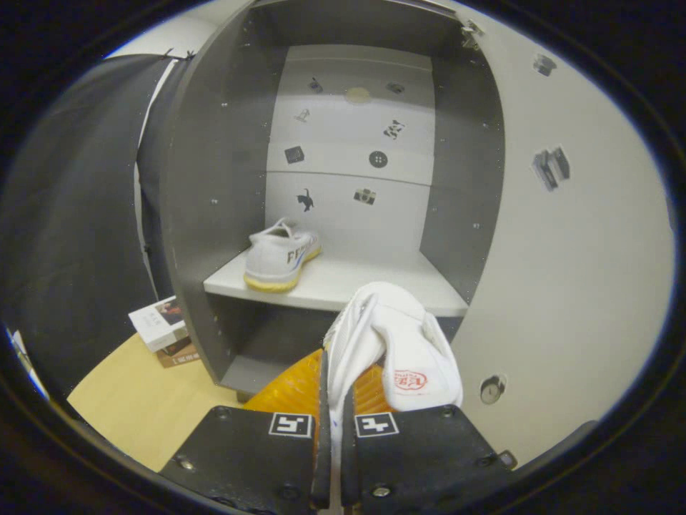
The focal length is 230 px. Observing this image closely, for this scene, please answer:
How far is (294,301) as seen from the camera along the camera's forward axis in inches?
9.91

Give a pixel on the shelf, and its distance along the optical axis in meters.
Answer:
[364,265], 0.371 meters

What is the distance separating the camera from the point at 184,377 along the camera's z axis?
377 millimetres

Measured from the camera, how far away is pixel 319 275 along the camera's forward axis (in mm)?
317

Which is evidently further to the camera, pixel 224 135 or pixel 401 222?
pixel 401 222

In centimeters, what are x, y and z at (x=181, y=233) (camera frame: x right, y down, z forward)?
(-18.5, -3.3, 21.7)

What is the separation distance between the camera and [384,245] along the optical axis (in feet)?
1.577

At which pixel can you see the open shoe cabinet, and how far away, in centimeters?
(209,179), 25.0 centimeters

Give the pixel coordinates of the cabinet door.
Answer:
(574, 236)

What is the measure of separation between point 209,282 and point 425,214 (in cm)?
42.1

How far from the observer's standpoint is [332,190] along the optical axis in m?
0.446

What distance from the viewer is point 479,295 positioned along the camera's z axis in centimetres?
24.0

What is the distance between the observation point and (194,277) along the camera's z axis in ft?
0.821

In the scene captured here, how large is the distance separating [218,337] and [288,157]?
41.0cm

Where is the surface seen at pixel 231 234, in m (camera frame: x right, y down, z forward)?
(-0.178, -0.042, 0.337)

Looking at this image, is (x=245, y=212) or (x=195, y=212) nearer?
(x=195, y=212)

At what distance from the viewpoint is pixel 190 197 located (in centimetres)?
22.0

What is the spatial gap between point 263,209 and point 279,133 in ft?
0.644

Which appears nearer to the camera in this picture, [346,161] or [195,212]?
[195,212]

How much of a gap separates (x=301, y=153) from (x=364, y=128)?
0.471 feet
